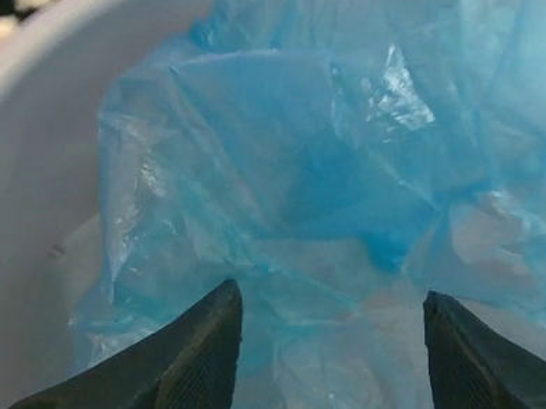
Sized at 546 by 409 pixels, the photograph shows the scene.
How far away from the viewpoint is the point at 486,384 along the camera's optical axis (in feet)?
0.272

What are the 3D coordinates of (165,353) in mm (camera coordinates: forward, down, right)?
(98, 24, -17)

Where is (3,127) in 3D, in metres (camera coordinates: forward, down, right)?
(0.143, -0.017, -0.061)

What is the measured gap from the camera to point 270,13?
166 mm

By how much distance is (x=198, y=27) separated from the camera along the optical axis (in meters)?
0.173

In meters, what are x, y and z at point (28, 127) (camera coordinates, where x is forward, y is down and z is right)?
(0.155, -0.019, -0.059)

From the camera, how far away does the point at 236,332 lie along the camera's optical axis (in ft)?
0.441

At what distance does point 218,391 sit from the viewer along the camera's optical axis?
0.116 m

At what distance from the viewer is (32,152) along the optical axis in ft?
0.541

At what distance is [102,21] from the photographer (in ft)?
0.488

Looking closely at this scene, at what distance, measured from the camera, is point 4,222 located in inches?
6.71

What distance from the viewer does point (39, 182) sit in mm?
178
